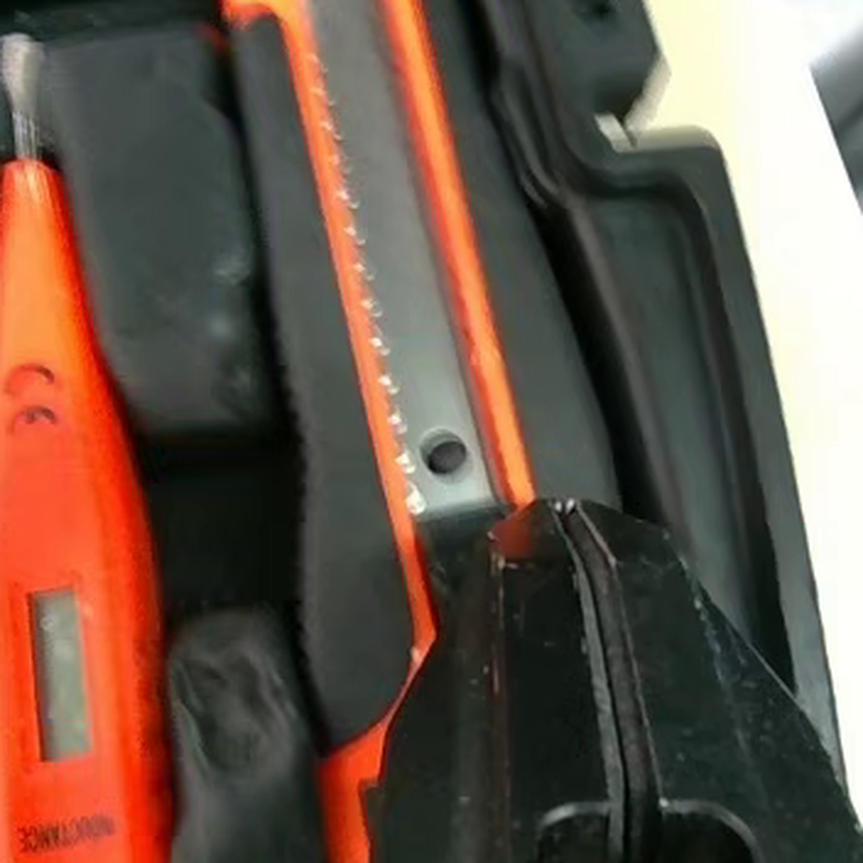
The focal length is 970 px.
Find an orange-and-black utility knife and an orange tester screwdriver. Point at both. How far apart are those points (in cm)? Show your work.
Orange-and-black utility knife: at (440, 386), depth ≈ 10.3 cm
Orange tester screwdriver: at (62, 545), depth ≈ 9.5 cm
Offset in the image plane ≈ 4.1 cm
Depth offset = 10.3 - 9.5 = 0.8 cm
Total distance = √(offset in the image plane² + depth offset²) = √(4.1² + 0.8²) = 4.2 cm
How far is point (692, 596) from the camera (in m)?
0.08
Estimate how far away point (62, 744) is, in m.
0.09
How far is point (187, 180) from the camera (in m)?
0.11
